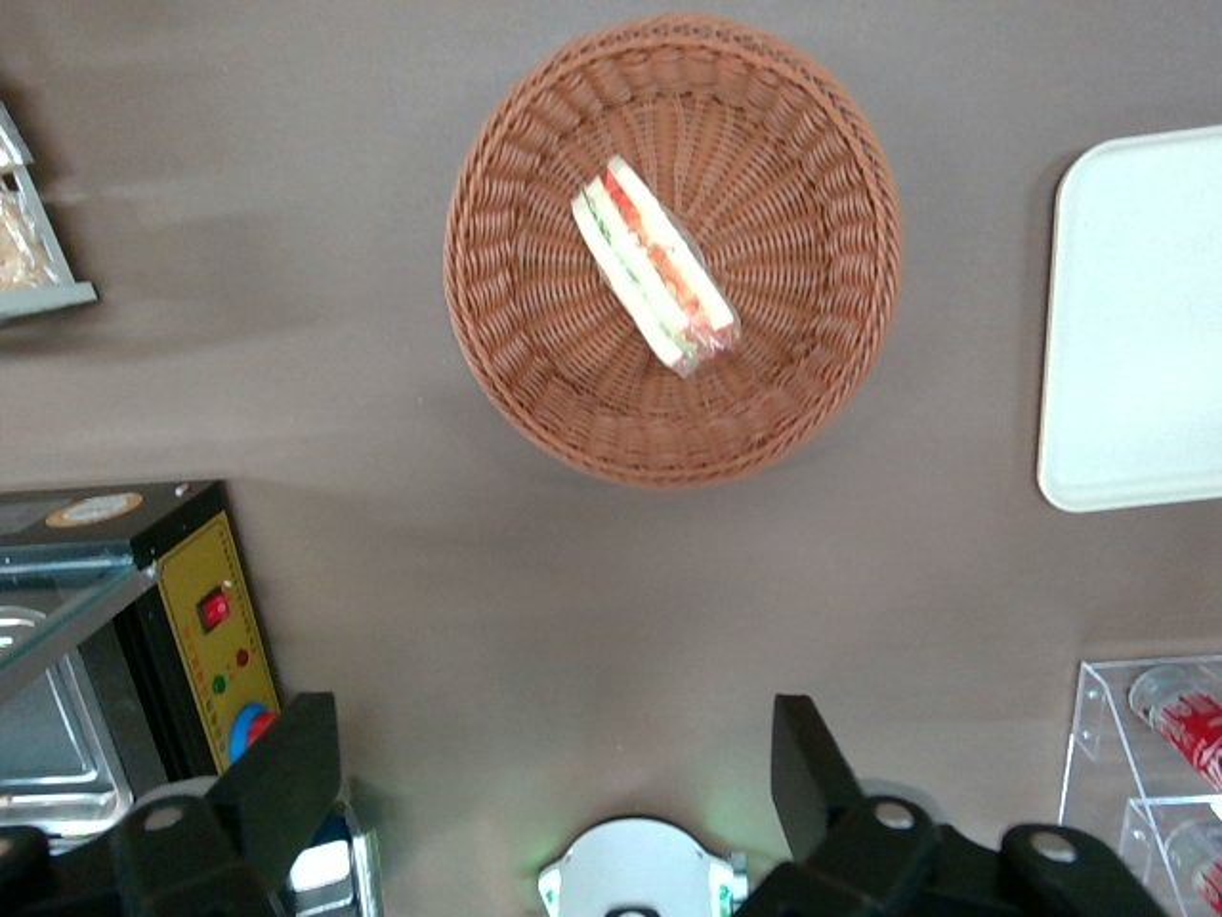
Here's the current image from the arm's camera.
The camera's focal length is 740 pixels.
- Compare the depth of the tray and the sandwich; which is closer to the camera?
- the sandwich
- Width across the sandwich, please.
- about 51 millimeters
